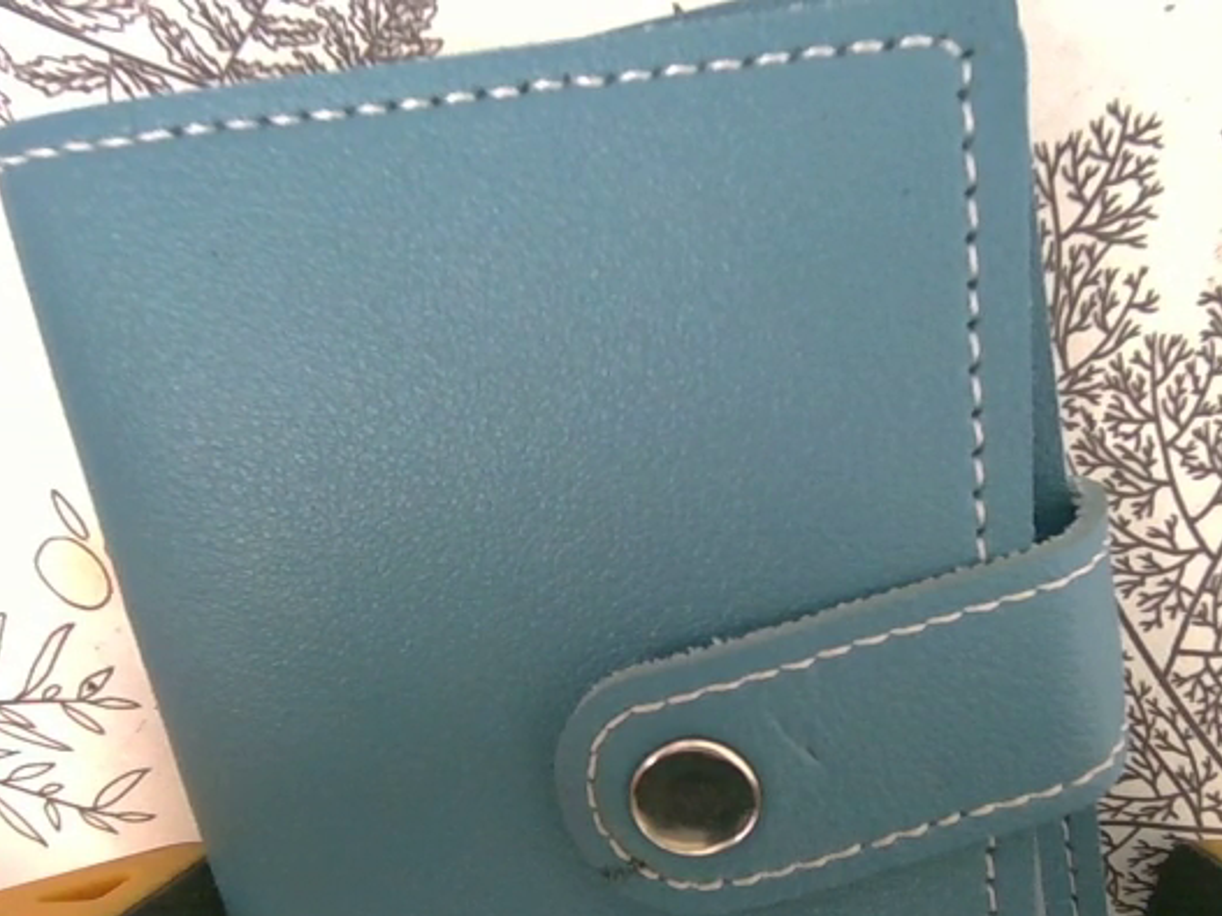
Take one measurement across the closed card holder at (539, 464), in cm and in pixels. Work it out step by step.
Actual span ≈ 7.7 cm
Opposite edges: (152, 677), (1108, 520)
Span in pixels = √((1108 − 152)² + (677 − 520)²) = 969 px
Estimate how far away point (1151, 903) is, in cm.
9.4
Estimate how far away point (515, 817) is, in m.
0.07
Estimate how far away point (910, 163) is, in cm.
6.0
